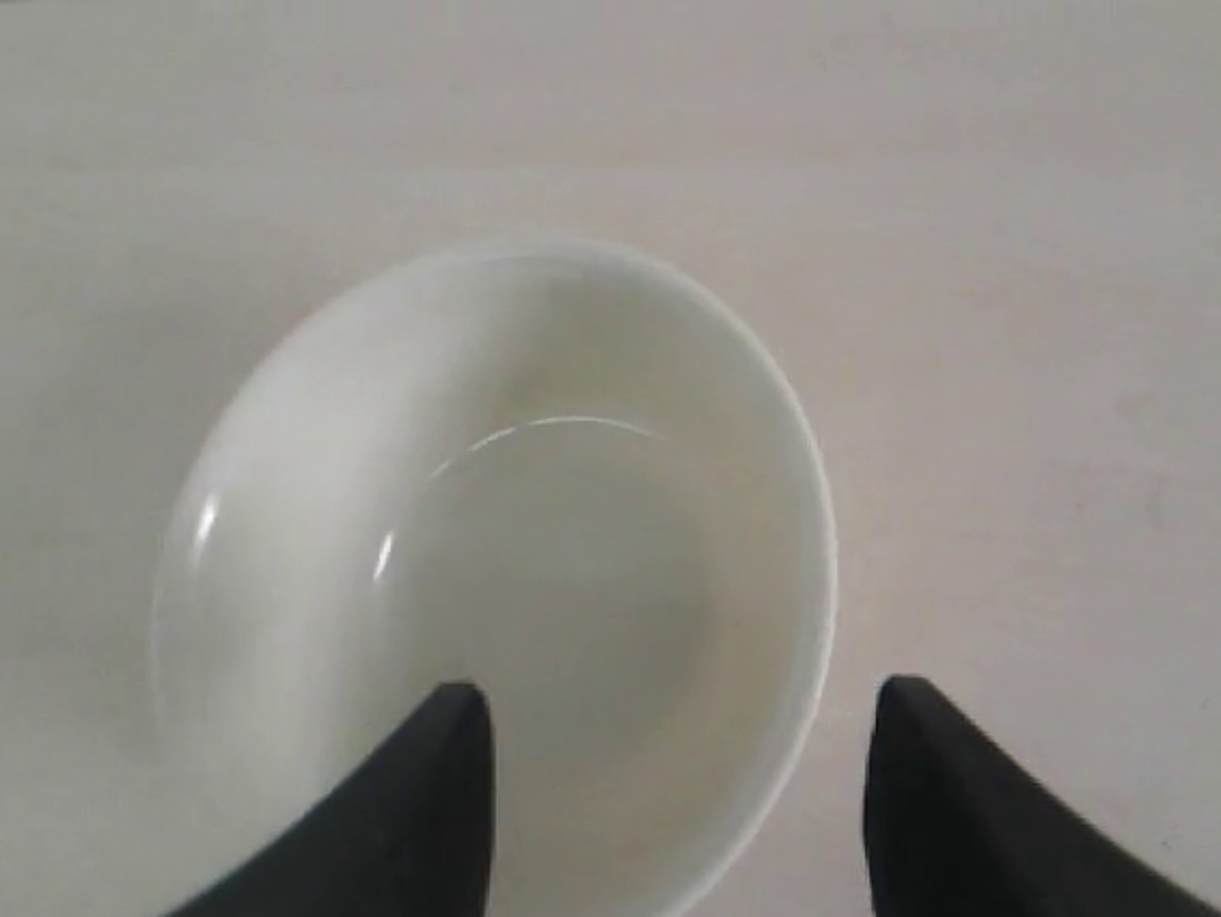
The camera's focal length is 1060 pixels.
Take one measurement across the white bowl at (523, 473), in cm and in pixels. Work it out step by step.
True size ≈ 12.5 cm
Edges: (240, 395), (785, 775)
Size in the image = √((785 − 240)² + (775 − 395)²) = 664 px
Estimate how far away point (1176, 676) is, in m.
0.188
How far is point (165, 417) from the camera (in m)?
0.270
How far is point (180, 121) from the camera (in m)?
0.292
